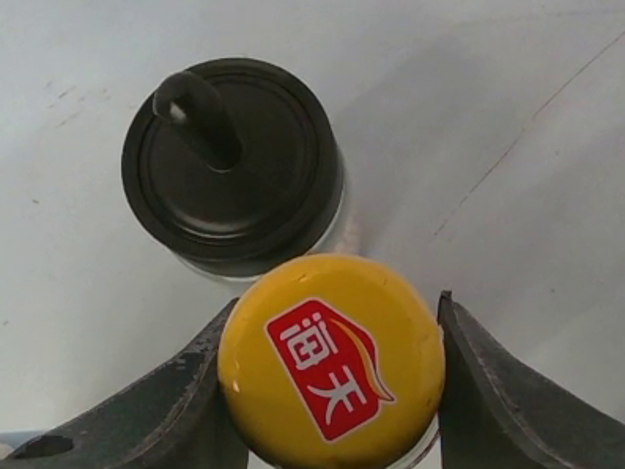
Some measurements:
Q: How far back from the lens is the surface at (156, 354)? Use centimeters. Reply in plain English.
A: 29.4 centimeters.
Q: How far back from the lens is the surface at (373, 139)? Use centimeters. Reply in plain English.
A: 30.4 centimeters.
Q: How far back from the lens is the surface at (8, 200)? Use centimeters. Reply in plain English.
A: 32.1 centimeters.
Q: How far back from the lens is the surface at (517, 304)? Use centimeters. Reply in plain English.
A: 27.9 centimeters.
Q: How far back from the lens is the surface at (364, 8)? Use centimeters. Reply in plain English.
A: 32.0 centimeters.
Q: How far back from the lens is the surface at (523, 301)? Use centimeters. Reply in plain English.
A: 27.8 centimeters.
